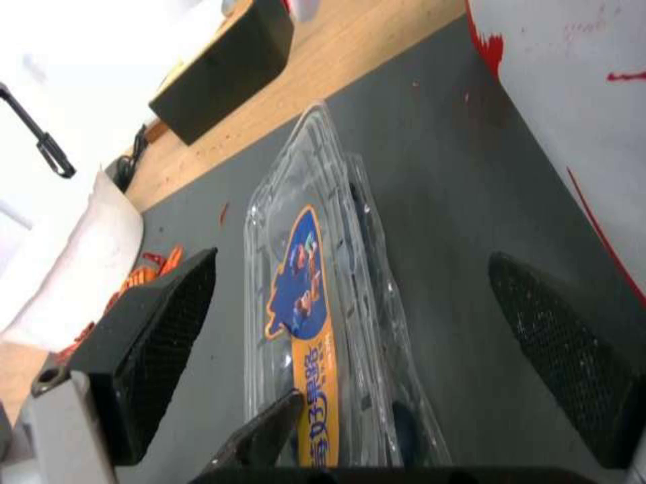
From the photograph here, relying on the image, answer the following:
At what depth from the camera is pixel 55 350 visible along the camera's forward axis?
424 millimetres

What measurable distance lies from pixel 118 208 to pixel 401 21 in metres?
0.422

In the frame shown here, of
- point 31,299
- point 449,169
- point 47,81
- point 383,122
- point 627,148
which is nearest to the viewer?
point 627,148

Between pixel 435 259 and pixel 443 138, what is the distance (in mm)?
81

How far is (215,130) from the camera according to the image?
0.530 metres

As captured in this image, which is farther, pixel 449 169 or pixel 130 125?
pixel 130 125

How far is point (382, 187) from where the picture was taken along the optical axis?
0.845ft

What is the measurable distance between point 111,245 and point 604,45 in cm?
51.3

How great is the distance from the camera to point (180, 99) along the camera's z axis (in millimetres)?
509

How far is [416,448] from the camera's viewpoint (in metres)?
0.162

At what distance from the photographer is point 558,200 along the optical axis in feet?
0.579

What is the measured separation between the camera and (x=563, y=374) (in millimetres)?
86

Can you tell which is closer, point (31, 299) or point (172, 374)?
point (172, 374)

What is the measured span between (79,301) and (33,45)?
1.712ft

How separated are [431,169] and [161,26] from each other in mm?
589

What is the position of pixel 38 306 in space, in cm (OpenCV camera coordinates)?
(-33.4, 5.3, 38.0)

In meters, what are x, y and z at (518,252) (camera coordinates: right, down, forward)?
(0.106, 0.003, 0.177)

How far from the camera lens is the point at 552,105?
116mm

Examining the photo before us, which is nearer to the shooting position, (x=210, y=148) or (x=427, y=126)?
(x=427, y=126)

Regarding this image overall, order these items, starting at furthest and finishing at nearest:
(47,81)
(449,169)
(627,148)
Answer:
(47,81)
(449,169)
(627,148)

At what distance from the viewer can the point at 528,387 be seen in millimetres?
149

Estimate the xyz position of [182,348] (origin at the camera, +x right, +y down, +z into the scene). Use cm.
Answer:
(-3.9, 2.2, 9.0)

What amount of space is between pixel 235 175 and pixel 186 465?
254 mm
